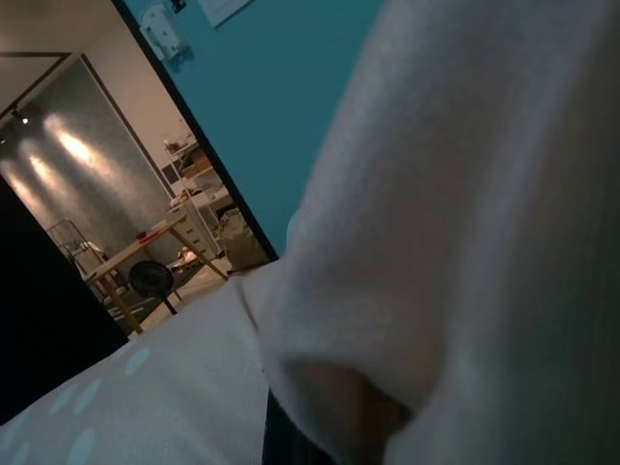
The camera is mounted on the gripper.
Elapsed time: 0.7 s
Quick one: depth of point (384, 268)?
The camera sees point (384, 268) at a depth of 6.2 cm.

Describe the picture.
A tilted, dim view shows pale fabric close to the camera, a spotted pale cloth below, a blue-green wall, and a lit room beyond with a wooden table and shelves.

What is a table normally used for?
It gives a flat surface for working, eating or putting things on.

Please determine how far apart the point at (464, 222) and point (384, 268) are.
Going straight from the point at (464, 222) to point (384, 268) covers 1.5 cm.

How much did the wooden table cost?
I can't tell the table's price from the photo.

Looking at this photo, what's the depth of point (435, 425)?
The distance between the camera and point (435, 425) comes out to 6.4 cm.

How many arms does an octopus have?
Eight arms.

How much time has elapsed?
0.7 s

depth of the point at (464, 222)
From where the picture was taken, the point at (464, 222) is about 6.1 cm away.

